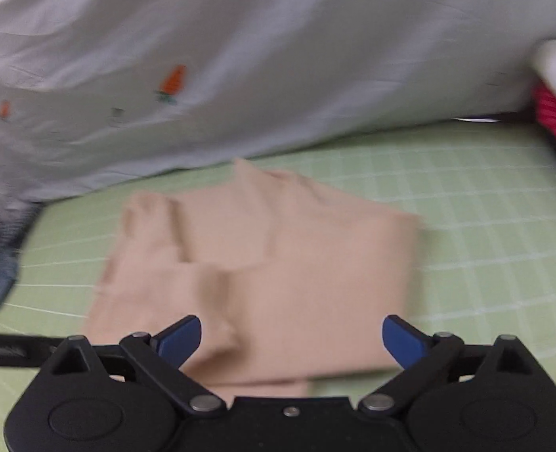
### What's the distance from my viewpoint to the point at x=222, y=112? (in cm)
Somewhere near 36.2 centimetres.

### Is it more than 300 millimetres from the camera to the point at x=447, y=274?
No.

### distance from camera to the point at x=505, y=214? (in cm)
That's 24.0 centimetres.

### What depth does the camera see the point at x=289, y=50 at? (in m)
The camera is 0.284 metres from the point at x=289, y=50.

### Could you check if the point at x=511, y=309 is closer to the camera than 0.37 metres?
Yes.

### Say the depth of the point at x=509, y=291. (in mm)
It's roughly 186 millimetres from the lens.

